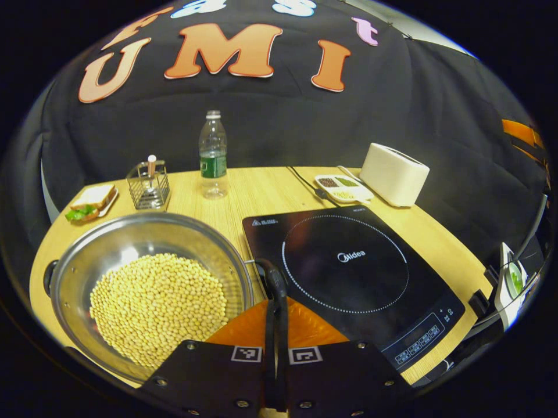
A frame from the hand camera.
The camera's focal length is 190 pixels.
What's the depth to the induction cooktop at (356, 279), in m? 0.204 meters.
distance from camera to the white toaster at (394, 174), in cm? 44.7 centimeters.
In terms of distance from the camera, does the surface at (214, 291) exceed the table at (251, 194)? No.
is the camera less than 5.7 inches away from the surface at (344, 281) No.
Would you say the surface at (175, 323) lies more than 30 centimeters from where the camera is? No.
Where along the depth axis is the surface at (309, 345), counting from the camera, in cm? 6.9 centimeters.
